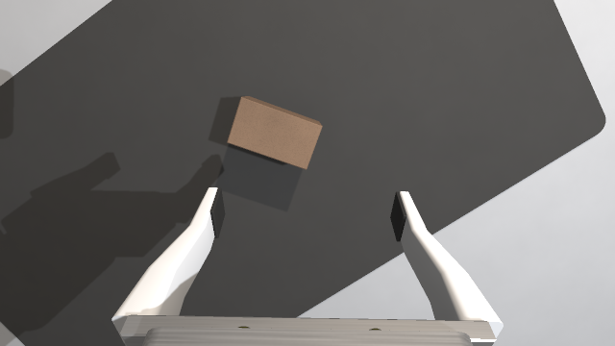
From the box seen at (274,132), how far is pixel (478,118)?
Roughly 21.4 centimetres in a straight line.
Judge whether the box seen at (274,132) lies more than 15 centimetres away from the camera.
Yes.
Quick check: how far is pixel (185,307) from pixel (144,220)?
Close to 11.2 centimetres.
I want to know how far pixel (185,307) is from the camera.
40.5 centimetres.
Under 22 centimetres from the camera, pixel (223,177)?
No.
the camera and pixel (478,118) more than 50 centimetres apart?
No.
